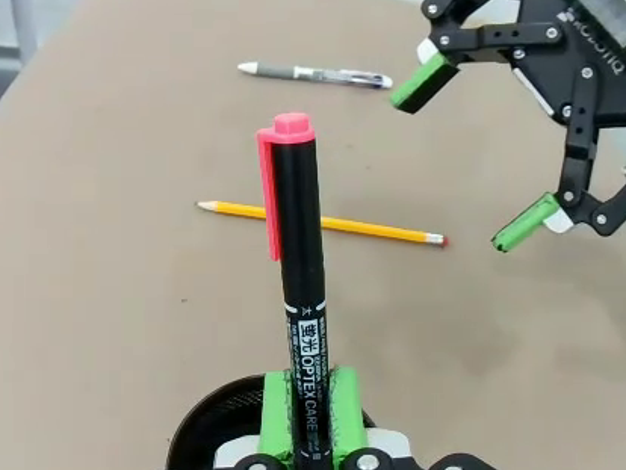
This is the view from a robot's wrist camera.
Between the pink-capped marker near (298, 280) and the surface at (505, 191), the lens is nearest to the pink-capped marker near (298, 280).
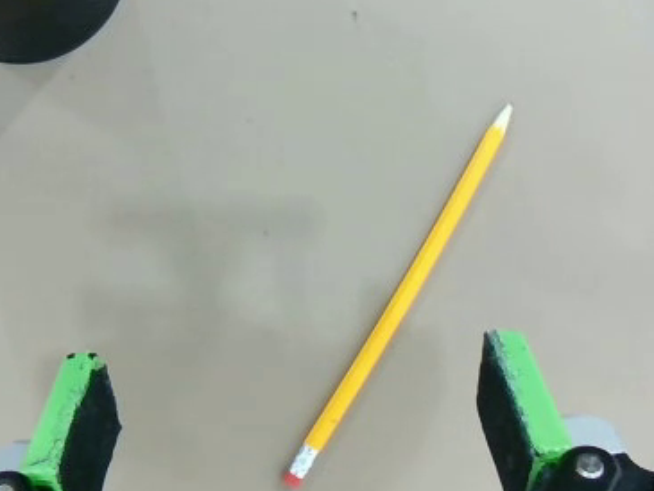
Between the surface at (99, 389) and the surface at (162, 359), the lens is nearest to the surface at (99, 389).
